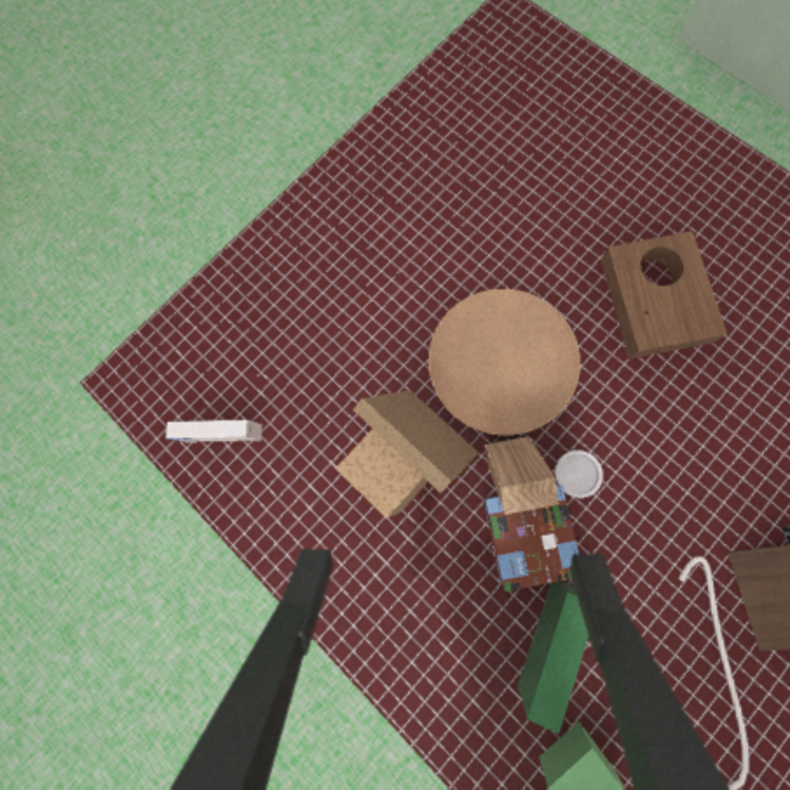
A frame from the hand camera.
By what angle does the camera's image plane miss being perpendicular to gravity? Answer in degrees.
13°

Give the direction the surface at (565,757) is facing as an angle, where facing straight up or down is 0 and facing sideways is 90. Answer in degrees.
89°

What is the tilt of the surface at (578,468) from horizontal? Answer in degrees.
1°

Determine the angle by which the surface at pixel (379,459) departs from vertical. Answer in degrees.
90°

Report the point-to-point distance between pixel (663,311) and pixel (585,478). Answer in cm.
20.5 centimetres

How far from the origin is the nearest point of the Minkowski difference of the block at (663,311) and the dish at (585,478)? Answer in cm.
12.2 centimetres

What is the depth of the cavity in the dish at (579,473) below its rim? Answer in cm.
0.9 centimetres

